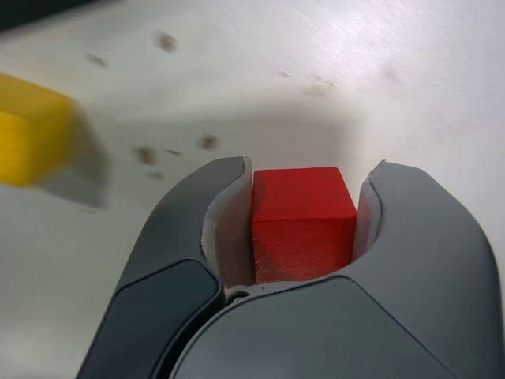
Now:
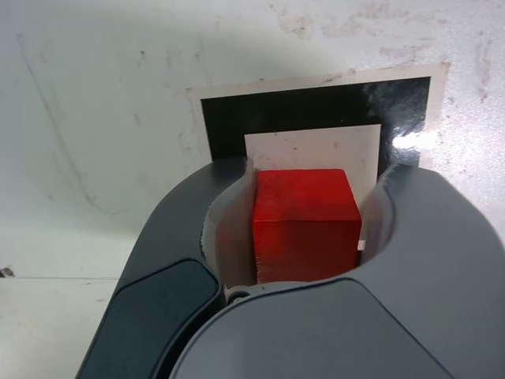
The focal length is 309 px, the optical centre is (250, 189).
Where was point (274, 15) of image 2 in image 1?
out of view
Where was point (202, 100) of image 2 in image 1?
out of view
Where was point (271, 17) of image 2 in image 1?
out of view
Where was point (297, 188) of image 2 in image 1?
moved
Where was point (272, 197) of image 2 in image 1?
moved
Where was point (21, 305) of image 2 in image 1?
out of view
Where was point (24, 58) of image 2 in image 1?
out of view
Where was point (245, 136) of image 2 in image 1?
out of view
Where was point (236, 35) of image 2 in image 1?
out of view
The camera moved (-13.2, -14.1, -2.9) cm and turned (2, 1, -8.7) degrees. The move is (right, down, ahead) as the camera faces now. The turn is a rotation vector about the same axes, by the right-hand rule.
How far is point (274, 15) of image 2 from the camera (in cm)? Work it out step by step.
In image 1: out of view, so can't triangulate
Depth ~ 12.1 cm
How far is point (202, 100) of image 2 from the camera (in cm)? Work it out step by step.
In image 1: out of view, so can't triangulate
Depth ~ 14.1 cm
